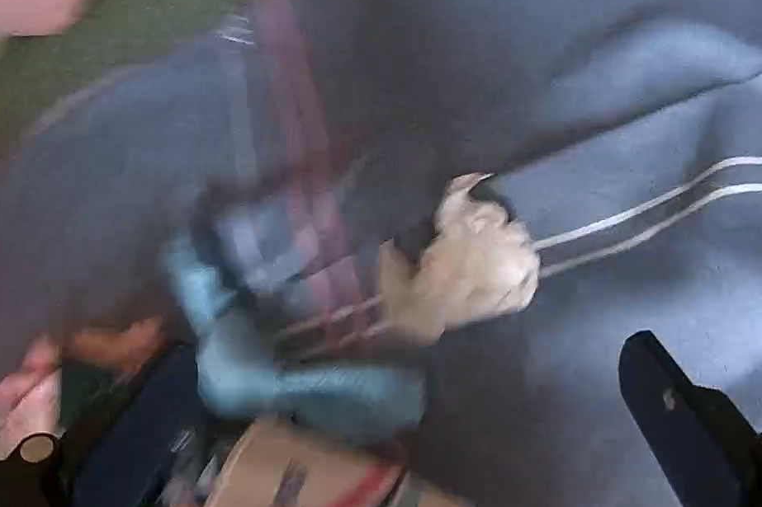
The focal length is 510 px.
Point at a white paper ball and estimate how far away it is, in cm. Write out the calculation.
Pixel: (469, 270)
Opposite edges: (387, 328), (516, 220)
Span in the image = √((516 - 387)² + (328 - 220)²) = 168 px
Real span ≈ 6.9 cm
Depth = focal length · real span / span in the image = 510 · 6.9 / 168 = 20.9 cm
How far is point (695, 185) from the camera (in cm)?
19.3
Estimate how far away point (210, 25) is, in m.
0.358
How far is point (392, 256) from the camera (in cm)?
22.0
